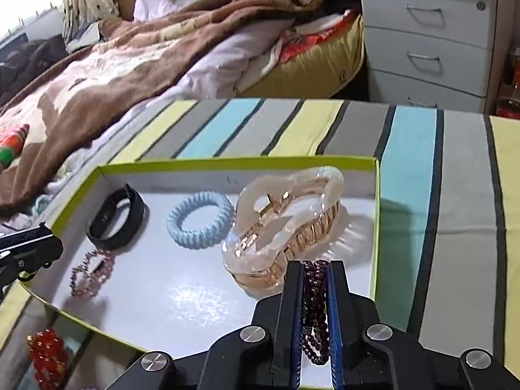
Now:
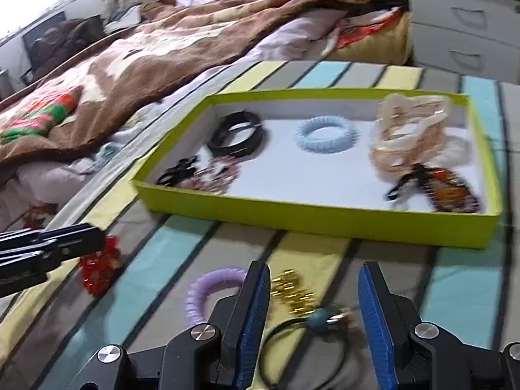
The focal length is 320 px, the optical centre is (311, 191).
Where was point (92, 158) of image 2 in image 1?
[29, 212]
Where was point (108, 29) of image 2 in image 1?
[69, 48]
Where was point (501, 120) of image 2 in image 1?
[433, 178]
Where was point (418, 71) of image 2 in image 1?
[337, 106]
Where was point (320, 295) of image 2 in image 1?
out of view
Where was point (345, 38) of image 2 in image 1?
[289, 51]
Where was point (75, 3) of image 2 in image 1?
[36, 24]
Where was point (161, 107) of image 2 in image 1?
[89, 154]
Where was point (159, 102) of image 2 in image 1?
[87, 147]
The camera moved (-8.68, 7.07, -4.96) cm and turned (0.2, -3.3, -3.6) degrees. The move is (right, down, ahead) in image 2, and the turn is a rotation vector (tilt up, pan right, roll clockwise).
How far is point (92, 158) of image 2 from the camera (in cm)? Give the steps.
In image 1: (29, 212)
Lens distortion: too large to triangulate
Depth ≈ 49.0 cm
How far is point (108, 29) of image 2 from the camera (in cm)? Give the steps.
In image 1: (69, 48)
Lens distortion: too large to triangulate
Depth ≈ 184.5 cm
